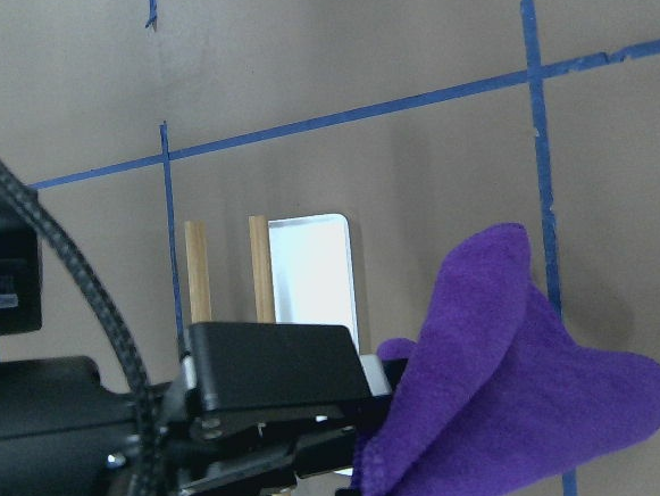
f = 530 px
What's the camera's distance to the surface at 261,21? Somewhere near 20.9in.
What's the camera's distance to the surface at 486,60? Somewhere near 16.6in.
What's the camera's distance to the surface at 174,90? Somewhere near 23.5in.
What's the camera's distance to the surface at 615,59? Somewhere near 14.9in.
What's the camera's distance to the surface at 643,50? Somewhere near 14.5in.
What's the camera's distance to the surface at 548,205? Somewhere near 16.0in.
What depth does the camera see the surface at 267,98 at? I'd estimate 21.0in.
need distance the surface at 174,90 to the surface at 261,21 That's roughly 5.4in.
